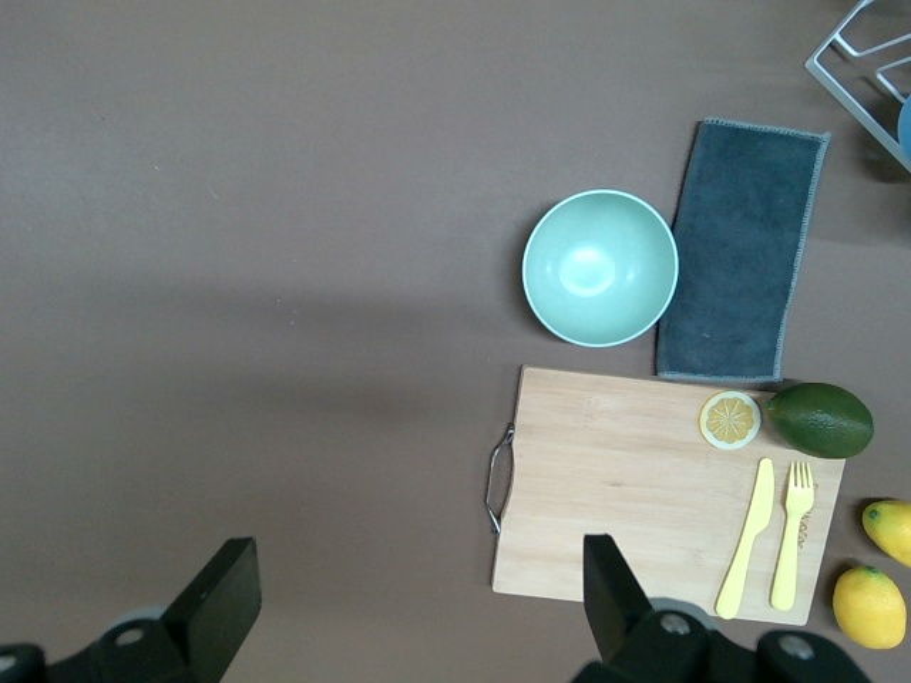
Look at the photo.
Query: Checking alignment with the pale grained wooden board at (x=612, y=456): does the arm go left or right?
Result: Should be right.
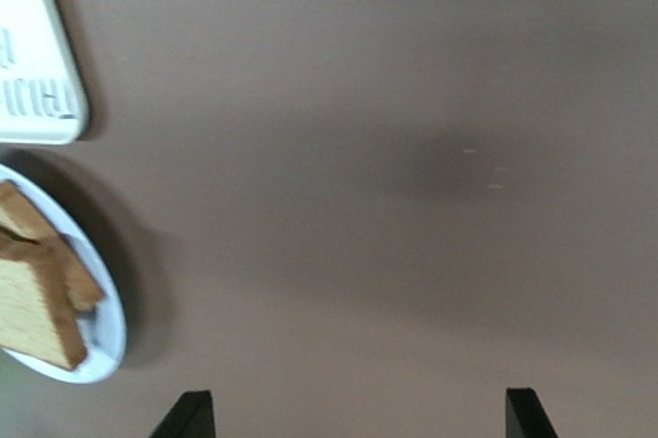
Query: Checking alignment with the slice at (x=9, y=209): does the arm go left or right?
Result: Should be left.
